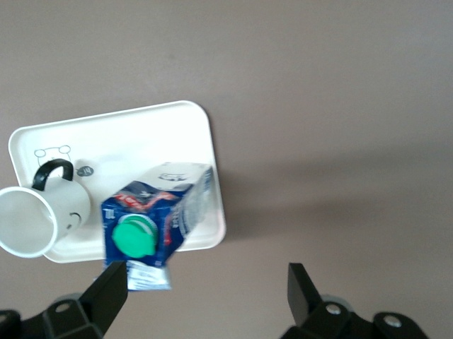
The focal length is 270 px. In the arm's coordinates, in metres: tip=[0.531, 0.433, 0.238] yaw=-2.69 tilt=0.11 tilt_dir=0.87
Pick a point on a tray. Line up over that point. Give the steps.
Tray: pixel (110, 147)
Where the gripper would land: (236, 184)
Error right in the picture ≈ -0.182 m
Error up in the picture ≈ 0.057 m
Picture right, in the arm's axes = (cos(yaw), sin(yaw)) = (cos(-2.69), sin(-2.69)) = (-0.900, -0.436)
Picture up, in the arm's axes = (-sin(yaw), cos(yaw)) = (0.436, -0.900)
Move = error right × picture right + error up × picture up = -0.182 × (-0.900, -0.436) + 0.057 × (0.436, -0.900) = (0.189, 0.028) m
New position = tip + move = (0.531, 0.433) + (0.189, 0.028) = (0.720, 0.461) m
Distance to move = √(0.189² + 0.028²) = 0.191 m
Lined up already (within 0.02 m)? 0.191 ≥ 0.02, so no
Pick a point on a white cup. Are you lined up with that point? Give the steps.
White cup: pixel (38, 215)
Where the gripper would land: (236, 184)
Error right in the picture ≈ -0.272 m
Error up in the picture ≈ -0.033 m
Picture right, in the arm's axes = (cos(yaw), sin(yaw)) = (cos(-2.69), sin(-2.69)) = (-0.900, -0.436)
Picture up, in the arm's axes = (-sin(yaw), cos(yaw)) = (0.436, -0.900)
Move = error right × picture right + error up × picture up = -0.272 × (-0.900, -0.436) + (-0.033) × (0.436, -0.900) = (0.230, 0.148) m
New position = tip + move = (0.531, 0.433) + (0.230, 0.148) = (0.761, 0.581) m
Distance to move = √(0.230² + 0.148²) = 0.274 m
Lined up (within 0.02 m)? 0.274 ≥ 0.02, so no
